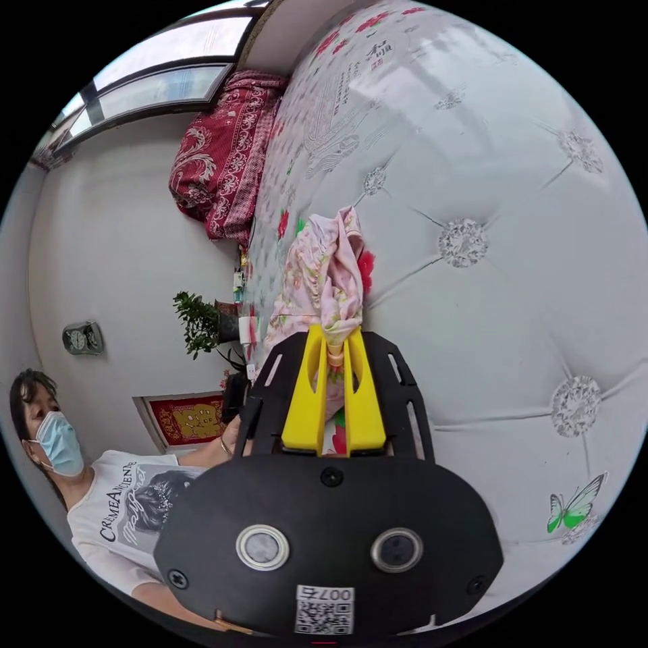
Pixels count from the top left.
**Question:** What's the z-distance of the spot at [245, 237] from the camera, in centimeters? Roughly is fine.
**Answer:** roughly 91 cm

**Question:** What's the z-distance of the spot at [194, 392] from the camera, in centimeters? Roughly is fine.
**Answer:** roughly 147 cm

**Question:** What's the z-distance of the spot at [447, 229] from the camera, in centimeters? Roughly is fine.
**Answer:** roughly 10 cm

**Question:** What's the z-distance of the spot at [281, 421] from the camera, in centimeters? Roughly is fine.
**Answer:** roughly 7 cm

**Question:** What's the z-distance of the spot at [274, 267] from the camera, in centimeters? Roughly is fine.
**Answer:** roughly 46 cm

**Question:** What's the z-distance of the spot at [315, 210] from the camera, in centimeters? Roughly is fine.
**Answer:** roughly 26 cm

